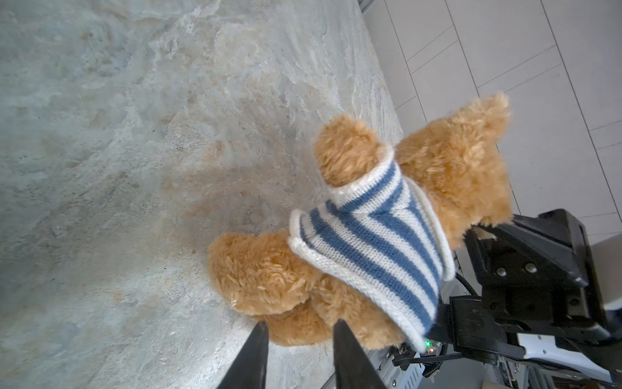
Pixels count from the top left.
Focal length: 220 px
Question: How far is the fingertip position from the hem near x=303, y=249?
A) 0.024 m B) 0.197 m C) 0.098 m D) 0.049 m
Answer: D

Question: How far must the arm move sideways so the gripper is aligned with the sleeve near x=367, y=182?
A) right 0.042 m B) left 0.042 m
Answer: A

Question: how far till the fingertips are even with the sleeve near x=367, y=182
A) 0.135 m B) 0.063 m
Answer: B

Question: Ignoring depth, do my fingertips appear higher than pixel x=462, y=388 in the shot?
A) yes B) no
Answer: A

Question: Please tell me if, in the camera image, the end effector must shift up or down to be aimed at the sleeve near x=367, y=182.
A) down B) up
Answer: B

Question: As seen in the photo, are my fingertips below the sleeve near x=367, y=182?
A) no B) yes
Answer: B

